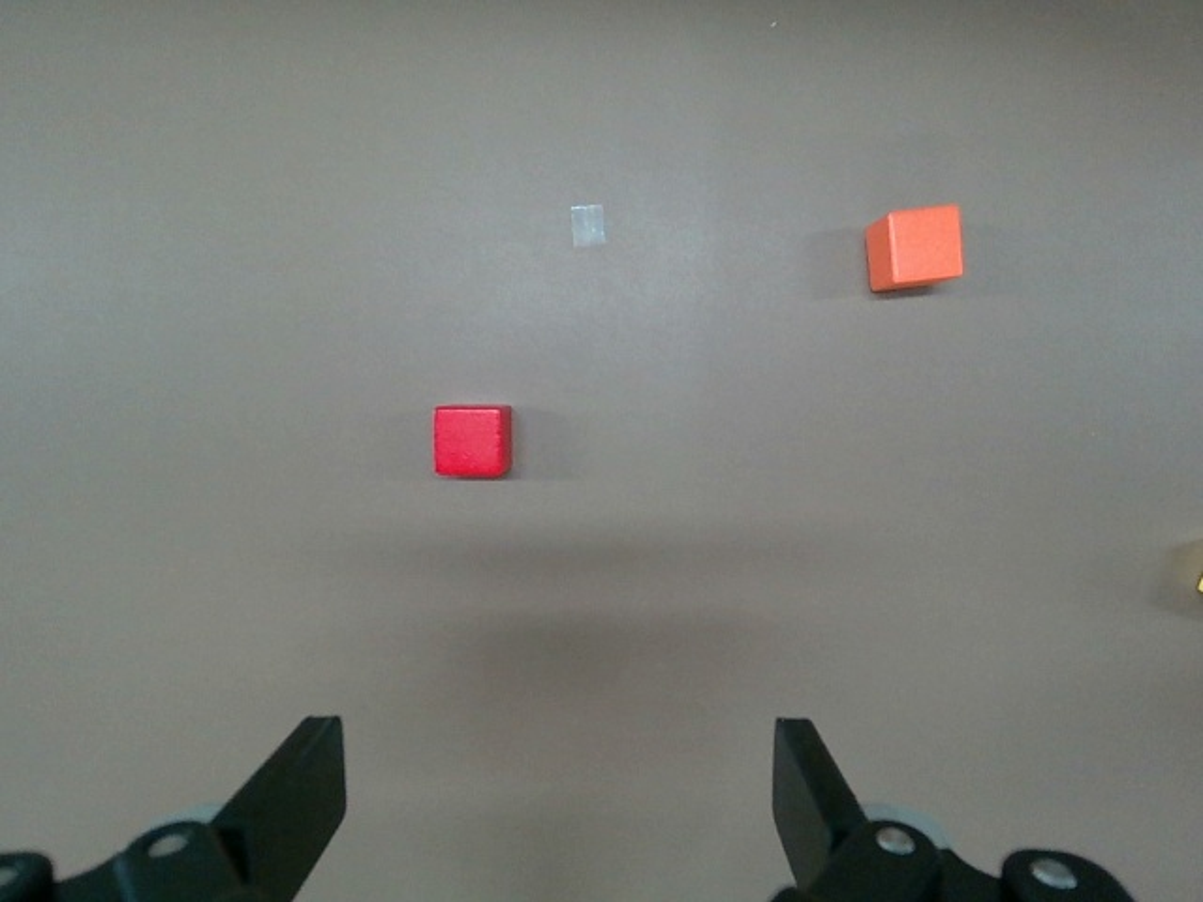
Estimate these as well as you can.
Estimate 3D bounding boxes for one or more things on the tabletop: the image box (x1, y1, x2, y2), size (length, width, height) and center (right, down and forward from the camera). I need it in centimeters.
orange cube: [865, 205, 964, 291]; [5.7, 5.2, 4.8]; [22.1, -14.4, 52.3] cm
red cube: [432, 406, 511, 479]; [5.2, 5.1, 4.5]; [-9.3, -0.9, 54.4] cm

